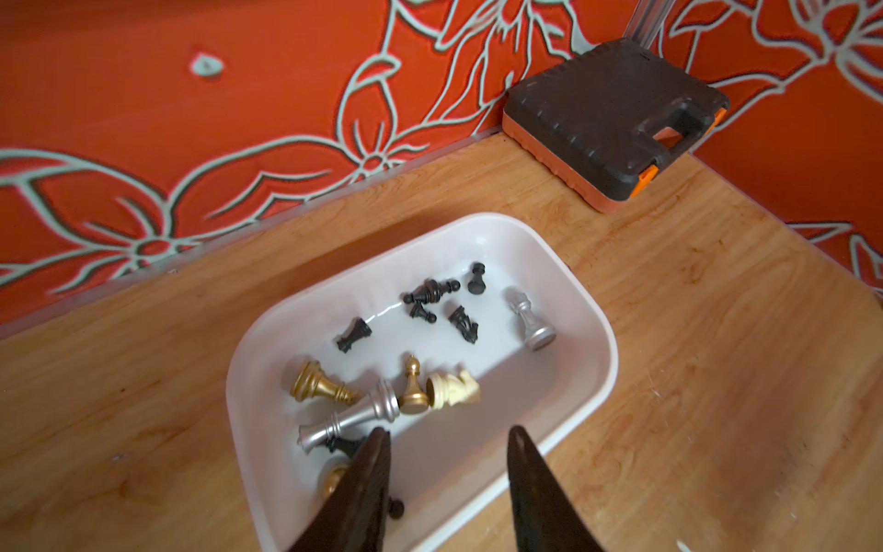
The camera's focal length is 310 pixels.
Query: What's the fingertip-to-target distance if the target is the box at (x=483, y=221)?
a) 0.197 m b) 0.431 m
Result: a
